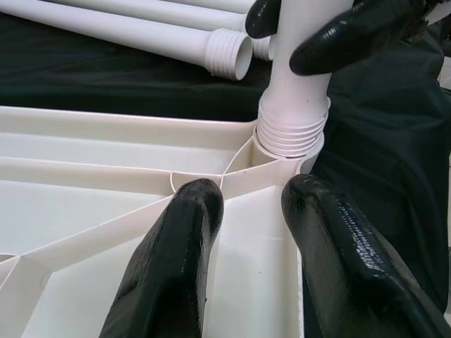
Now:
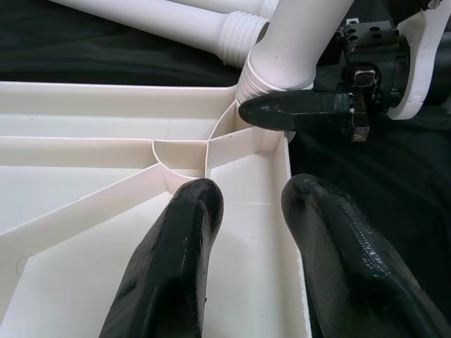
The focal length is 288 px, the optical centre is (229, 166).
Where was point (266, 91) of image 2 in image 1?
moved
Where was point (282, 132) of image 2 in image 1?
moved
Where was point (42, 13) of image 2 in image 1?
[52, 40]
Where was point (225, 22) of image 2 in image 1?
[210, 39]
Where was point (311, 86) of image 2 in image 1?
moved
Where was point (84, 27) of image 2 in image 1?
[89, 49]
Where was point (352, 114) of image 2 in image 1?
moved
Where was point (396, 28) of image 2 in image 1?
moved
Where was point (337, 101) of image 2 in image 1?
moved
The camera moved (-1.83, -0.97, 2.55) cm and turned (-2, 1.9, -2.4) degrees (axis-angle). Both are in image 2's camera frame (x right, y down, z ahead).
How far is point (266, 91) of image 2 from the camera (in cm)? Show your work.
In image 1: it moved, so can't triangulate
Depth by eye ≈ 18.0 cm
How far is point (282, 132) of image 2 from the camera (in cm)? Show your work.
In image 1: it moved, so can't triangulate
Depth by eye ≈ 19.5 cm
